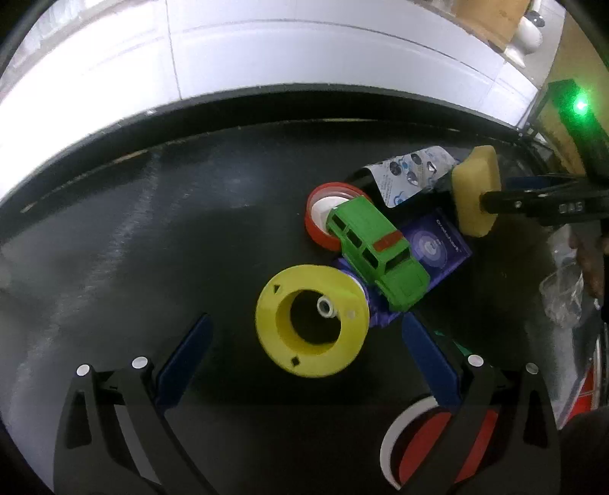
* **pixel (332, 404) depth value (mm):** 116
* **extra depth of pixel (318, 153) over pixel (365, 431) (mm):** 99
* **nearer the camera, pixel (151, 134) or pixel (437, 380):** pixel (437, 380)
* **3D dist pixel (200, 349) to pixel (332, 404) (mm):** 82
